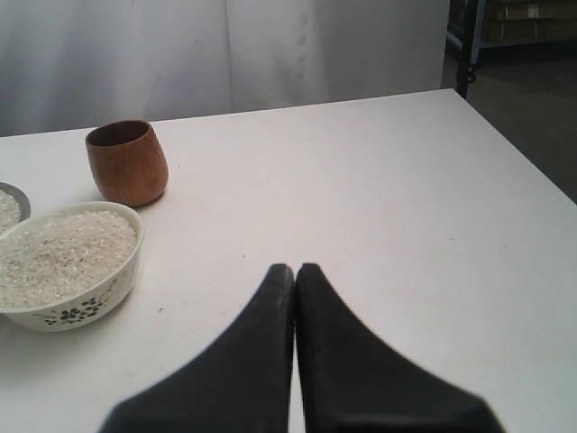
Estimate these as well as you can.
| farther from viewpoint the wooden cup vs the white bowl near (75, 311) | the wooden cup |
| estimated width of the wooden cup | 3 inches |
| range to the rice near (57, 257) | 13 inches |
